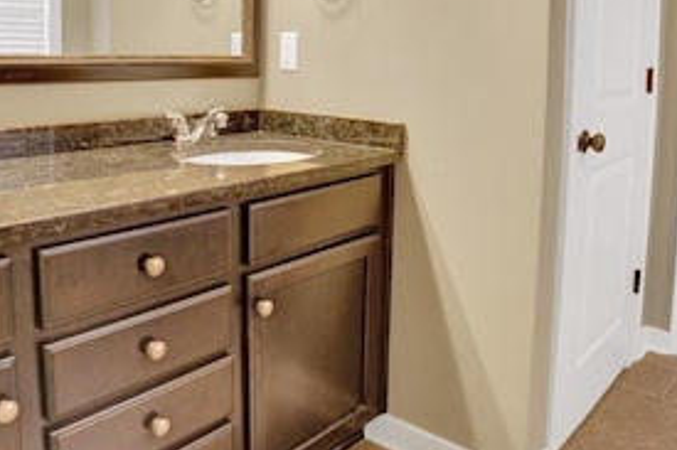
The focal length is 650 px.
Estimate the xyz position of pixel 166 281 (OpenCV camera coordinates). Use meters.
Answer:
(-0.35, 0.10, 1.34)

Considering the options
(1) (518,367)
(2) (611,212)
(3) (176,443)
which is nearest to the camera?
(3) (176,443)

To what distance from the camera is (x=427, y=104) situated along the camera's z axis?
175 centimetres

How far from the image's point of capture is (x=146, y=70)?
1835 mm

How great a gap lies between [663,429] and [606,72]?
1133 mm

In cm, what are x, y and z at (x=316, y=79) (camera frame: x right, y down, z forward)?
(-7, -47, 198)

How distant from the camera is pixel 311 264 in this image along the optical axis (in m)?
1.67

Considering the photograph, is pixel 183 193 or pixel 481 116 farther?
pixel 481 116

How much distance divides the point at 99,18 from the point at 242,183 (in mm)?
725

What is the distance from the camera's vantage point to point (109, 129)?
178 centimetres

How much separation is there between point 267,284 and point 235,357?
176 millimetres

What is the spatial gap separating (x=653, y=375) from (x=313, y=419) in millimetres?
1400

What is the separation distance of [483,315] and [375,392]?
1.43ft

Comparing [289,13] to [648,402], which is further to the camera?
[648,402]

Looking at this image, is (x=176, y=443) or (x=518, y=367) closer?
(x=176, y=443)

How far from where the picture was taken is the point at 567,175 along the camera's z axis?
1761 mm

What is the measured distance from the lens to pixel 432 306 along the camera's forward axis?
1.89 metres

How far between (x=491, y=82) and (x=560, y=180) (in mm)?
328

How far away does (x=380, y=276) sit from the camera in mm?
1932

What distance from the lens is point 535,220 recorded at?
164 centimetres

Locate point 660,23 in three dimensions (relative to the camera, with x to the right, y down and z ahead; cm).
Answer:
(121, -77, 235)

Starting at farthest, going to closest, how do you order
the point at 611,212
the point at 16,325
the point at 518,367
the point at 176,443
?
1. the point at 611,212
2. the point at 518,367
3. the point at 176,443
4. the point at 16,325

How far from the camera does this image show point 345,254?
1.78 m
